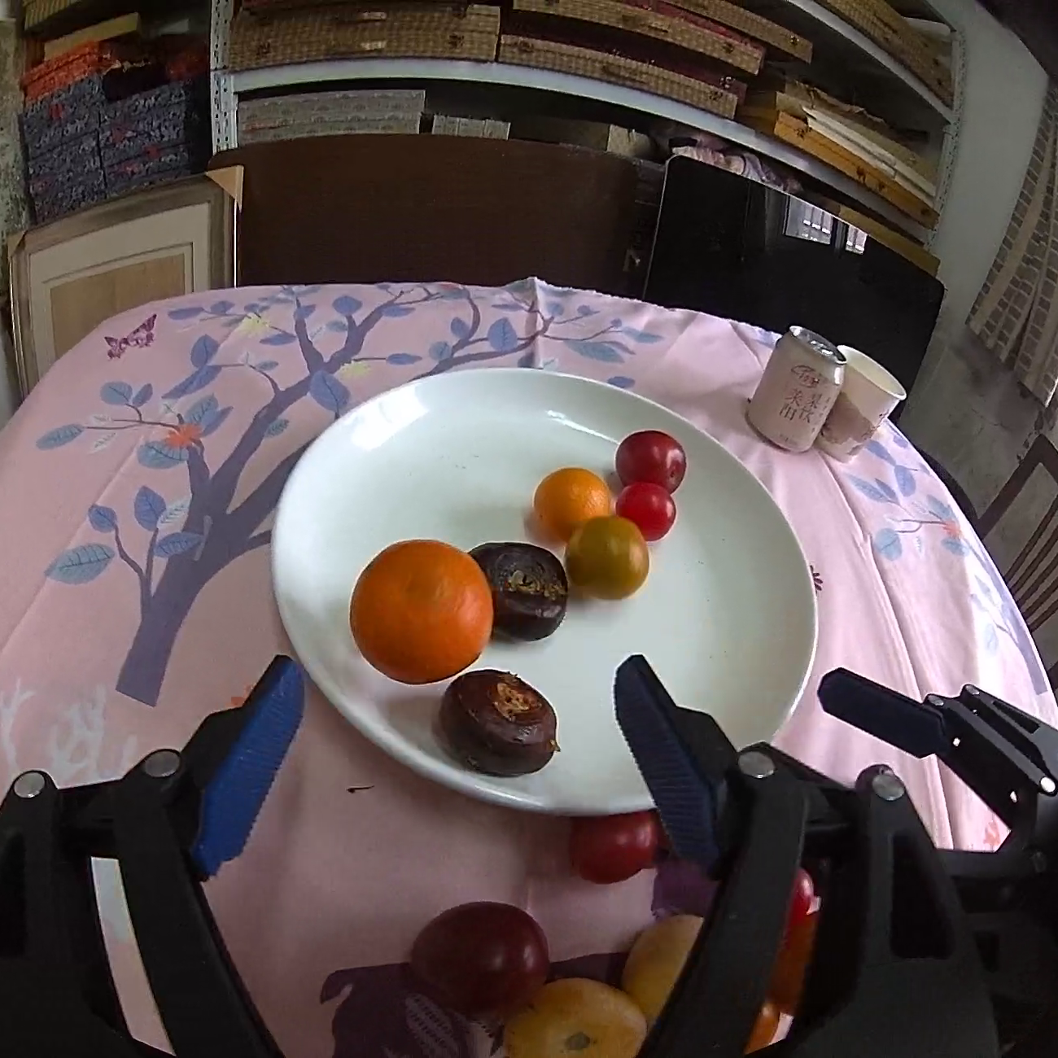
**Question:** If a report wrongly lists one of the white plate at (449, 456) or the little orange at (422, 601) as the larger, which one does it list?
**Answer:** the little orange

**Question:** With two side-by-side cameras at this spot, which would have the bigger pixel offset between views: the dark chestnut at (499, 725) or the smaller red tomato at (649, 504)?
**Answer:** the dark chestnut

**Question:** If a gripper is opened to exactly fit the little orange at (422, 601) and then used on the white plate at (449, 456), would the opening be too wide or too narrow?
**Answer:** too narrow

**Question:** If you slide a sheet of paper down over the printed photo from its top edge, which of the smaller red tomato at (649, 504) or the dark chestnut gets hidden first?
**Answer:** the smaller red tomato

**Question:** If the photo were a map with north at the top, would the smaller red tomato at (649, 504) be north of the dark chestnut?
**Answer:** yes

